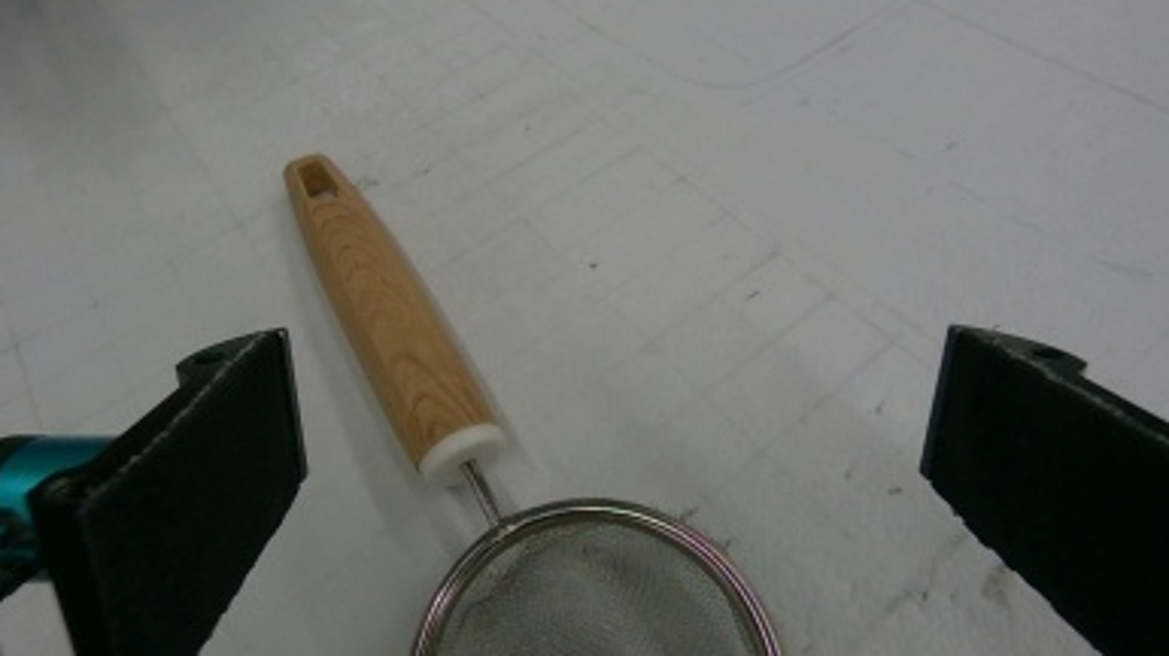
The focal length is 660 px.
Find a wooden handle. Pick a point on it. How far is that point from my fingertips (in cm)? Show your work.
Where the fingertips would meet: at (591, 362), depth ≈ 11.2 cm
Wooden handle: at (387, 317), depth ≈ 15.9 cm
Ahead = object depth - fingertip depth = 15.9 - 11.2 = 4.7 cm
Right of the fingertips ≈ -4.6 cm
Down from the fingertips ≈ -0.8 cm
Distance = sqrt(ahead^2 + right^2 + down^2) = sqrt(4.7^2 + (-4.6)^2 + (-0.8)^2) = 6.6 cm
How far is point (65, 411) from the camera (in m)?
0.175
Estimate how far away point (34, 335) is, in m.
0.191
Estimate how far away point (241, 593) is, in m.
0.143
